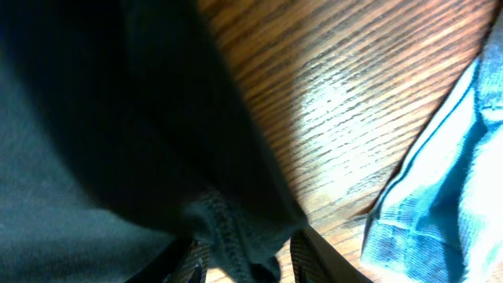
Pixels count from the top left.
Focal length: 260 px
Q1. I'd like to know the vertical offset, gripper frame, from my fingers' line to the black cloth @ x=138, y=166. (in cm) Roughly is fine. Format: JSON Use signs: + is up.
A1. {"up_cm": 3}

Q2. Lateral offset direction of the black cloth relative to the TCP: left or right? Format: JSON
A2. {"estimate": "left"}

